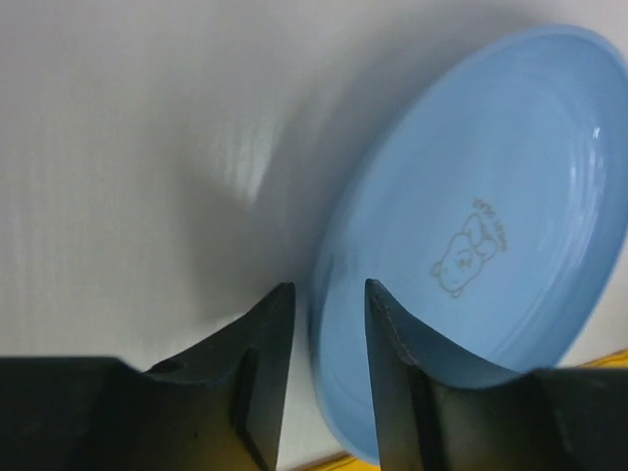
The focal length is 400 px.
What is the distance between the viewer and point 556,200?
0.685 ft

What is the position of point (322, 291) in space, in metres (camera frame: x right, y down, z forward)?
(0.003, 0.022, 0.157)

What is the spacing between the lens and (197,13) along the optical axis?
105 millimetres

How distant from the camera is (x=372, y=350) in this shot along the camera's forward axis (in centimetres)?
11.6

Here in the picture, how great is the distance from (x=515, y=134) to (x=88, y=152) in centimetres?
16.7

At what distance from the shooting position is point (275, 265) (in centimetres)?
14.4

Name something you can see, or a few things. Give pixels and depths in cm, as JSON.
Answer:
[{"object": "plate", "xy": [503, 188], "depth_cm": 18.7}]

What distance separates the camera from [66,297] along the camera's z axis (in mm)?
113

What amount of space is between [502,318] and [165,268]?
18.7 cm

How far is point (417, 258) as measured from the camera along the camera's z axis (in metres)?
0.176

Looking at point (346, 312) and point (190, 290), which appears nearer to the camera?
point (190, 290)

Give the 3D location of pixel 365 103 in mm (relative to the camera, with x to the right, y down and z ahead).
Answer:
(18, -45, 139)

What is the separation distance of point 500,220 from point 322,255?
98mm

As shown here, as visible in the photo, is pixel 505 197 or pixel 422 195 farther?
pixel 505 197

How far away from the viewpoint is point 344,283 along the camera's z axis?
16.1cm

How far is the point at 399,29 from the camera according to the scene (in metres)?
0.135

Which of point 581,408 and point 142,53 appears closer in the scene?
point 581,408

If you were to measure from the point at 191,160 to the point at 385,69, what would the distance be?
7.2 cm
